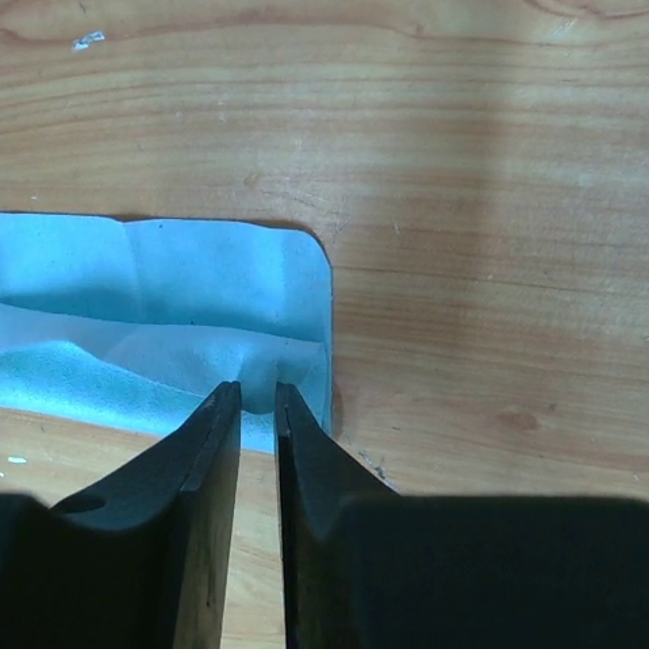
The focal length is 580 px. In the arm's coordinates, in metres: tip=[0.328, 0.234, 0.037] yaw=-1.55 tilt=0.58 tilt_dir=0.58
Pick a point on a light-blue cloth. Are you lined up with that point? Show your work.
Light-blue cloth: pixel (100, 314)
Where the gripper would land: (264, 387)
Offset right in the image ≈ -0.056 m
Offset up in the image ≈ 0.010 m
Image right, in the arm's axes = (cos(yaw), sin(yaw)) = (cos(-1.55), sin(-1.55)) = (0.021, -1.000)
Image up, in the arm's axes = (-sin(yaw), cos(yaw)) = (1.000, 0.021)
Move = offset right · image right + offset up · image up = -0.056 · (0.021, -1.000) + 0.010 · (1.000, 0.021) = (0.009, 0.056) m
New position = tip + move = (0.328, 0.234) + (0.009, 0.056) = (0.337, 0.290) m
Length of the move = √(0.009² + 0.056²) = 0.057 m
Lined up (within 0.02 m)? 0.057 ≥ 0.02, so no
